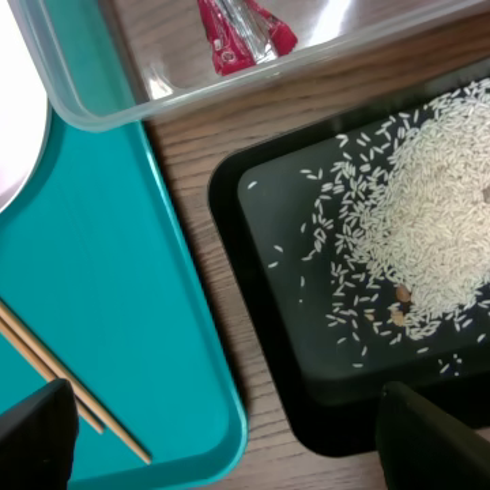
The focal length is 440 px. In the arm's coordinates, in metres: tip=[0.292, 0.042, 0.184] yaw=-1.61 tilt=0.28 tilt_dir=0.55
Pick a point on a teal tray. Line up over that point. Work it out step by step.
Teal tray: pixel (79, 256)
Where the gripper would land: (273, 240)
Gap right in the picture ≈ -0.132 m
Gap up in the picture ≈ -0.017 m
Picture right, in the arm's axes = (cos(yaw), sin(yaw)) = (cos(-1.61), sin(-1.61)) = (-0.039, -0.999)
Picture up, in the arm's axes = (-sin(yaw), cos(yaw)) = (0.999, -0.039)
Move = gap right × picture right + gap up × picture up = -0.132 × (-0.039, -0.999) + (-0.017) × (0.999, -0.039) = (-0.012, 0.133) m
Goal = tip + move = (0.292, 0.042) + (-0.012, 0.133) = (0.280, 0.175) m
Distance to move = √((-0.012)² + 0.133²) = 0.134 m
Lined up before moving (within 0.02 m)? 0.134 ≥ 0.02, so no
